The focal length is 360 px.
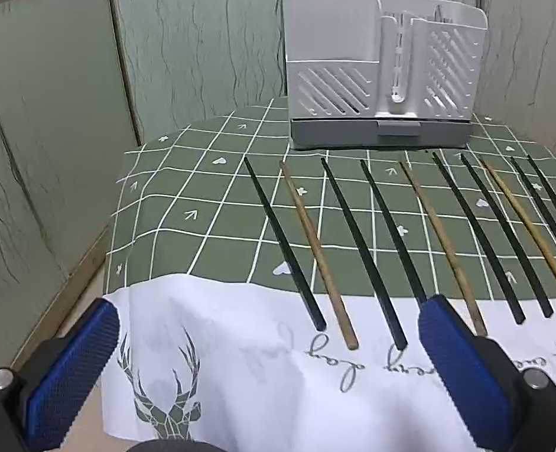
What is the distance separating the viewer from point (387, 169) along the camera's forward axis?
39.1 centimetres

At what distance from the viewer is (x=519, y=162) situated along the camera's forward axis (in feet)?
1.330

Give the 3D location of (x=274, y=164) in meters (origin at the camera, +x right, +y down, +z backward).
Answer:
(-0.004, -0.069, -0.406)

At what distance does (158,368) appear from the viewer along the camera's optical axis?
277 millimetres

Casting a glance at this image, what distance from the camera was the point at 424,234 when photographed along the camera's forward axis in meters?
0.306

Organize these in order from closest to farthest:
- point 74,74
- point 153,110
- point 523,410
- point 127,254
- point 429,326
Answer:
point 523,410 → point 429,326 → point 127,254 → point 74,74 → point 153,110

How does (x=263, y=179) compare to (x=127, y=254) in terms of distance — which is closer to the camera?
(x=127, y=254)

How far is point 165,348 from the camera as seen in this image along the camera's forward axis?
27.2 centimetres

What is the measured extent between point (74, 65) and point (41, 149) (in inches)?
8.51

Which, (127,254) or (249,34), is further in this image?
(249,34)

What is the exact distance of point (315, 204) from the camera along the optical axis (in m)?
0.346

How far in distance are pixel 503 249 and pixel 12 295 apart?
0.797 m

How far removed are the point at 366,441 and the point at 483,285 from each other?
160 mm

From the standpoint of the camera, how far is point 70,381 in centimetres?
7.5

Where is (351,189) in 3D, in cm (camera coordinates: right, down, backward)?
(7.5, -3.7, -36.3)

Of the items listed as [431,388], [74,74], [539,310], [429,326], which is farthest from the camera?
[74,74]

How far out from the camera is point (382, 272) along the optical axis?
0.278 meters

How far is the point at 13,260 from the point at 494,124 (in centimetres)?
90.1

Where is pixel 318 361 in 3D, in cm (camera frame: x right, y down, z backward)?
(2.5, 8.3, -21.2)

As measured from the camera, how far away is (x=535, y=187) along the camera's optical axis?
35.9cm

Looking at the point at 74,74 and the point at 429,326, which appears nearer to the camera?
the point at 429,326

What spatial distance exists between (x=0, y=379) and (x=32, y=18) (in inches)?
30.02

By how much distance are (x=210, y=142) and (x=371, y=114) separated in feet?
0.666
